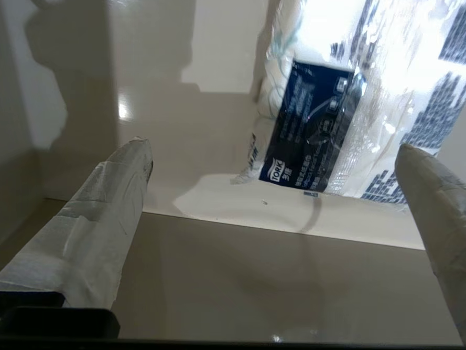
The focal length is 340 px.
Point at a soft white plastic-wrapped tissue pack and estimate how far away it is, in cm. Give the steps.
Location: (383, 40)
Edges: (267, 50), (465, 100)
Span in pixels = √((465 − 267)² + (100 − 50)²) = 204 px
Physical span ≈ 10.4 cm
Distance = focal length × physical span / span in pixels = 340 × 10.4 / 204 = 17.3 cm
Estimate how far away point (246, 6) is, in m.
0.194
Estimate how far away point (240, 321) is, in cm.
19.9
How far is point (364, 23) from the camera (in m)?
0.161
